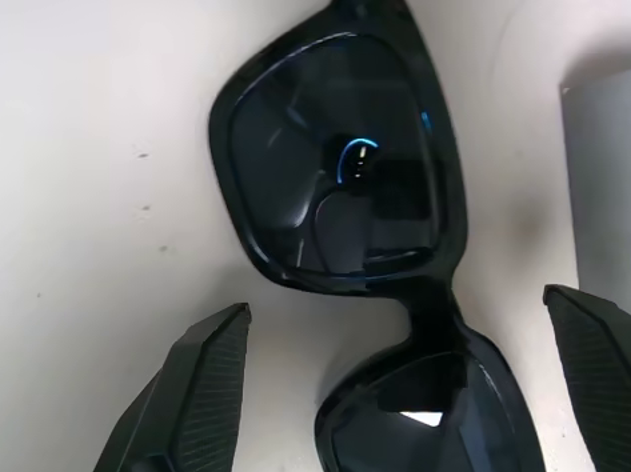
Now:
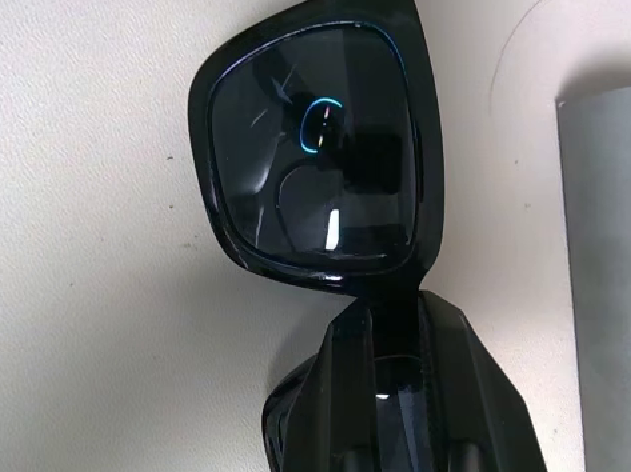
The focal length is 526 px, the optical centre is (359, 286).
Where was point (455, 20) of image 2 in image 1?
[450, 4]
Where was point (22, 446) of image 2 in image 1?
[1, 463]
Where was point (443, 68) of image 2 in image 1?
[438, 55]
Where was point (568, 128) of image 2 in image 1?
[574, 116]
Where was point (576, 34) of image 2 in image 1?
[581, 14]
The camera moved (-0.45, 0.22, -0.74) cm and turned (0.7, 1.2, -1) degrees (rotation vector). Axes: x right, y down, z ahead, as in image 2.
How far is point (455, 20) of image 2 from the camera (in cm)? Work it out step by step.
In image 1: (450, 4)
Lens distortion: small
With the camera's turn undone = (450, 4) rotated by (-0.7, -1.2, 1) degrees = (443, 15)
Shift in x = 443 - 455 = -12 px
Pixels from centre = 443 - 359 = 84 px
Depth = (focal length * move right - pixels from centre * move ahead) / shift = (526 * (-0.45) - 84 * (-0.74)) / (-12) = (-236.7 - (-62.16)) / (-12) = -174.54 / (-12) = 14.5 cm
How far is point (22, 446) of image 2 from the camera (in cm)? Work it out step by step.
In image 1: (1, 463)
Lens distortion: small
With the camera's turn undone = (1, 463) rotated by (-0.7, -1.2, 1) degrees = (-20, 466)
Shift in x = -20 - 22 = -42 px
Pixels from centre = -20 - 359 = -379 px
Depth = (focal length * move right - pixels from centre * move ahead) / shift = (526 * (-0.45) - (-379) * (-0.74)) / (-42) = (-236.7 - 280.46) / (-42) = -517.16 / (-42) = 12.3 cm
